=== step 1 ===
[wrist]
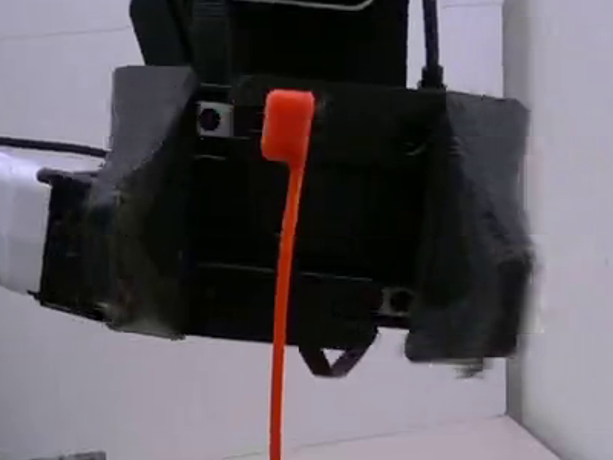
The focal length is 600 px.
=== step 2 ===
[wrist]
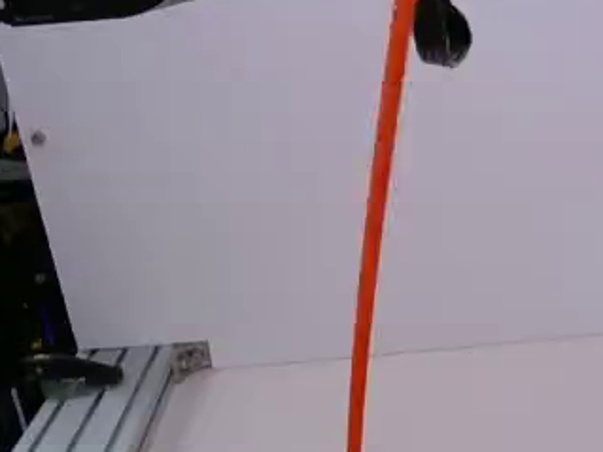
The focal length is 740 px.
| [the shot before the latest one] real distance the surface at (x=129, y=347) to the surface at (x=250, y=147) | 71.8 cm |
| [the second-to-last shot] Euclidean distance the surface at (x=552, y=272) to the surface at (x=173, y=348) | 53.4 cm |
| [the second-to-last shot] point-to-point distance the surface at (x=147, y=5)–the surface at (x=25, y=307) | 66.0 cm |
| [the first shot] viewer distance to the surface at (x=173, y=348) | 82.5 cm |
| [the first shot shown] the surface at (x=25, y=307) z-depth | 78.5 cm |
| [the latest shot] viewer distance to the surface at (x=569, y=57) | 74.9 cm |
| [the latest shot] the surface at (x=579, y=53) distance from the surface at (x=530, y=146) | 10.5 cm |
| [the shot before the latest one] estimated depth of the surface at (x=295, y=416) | 86.6 cm |
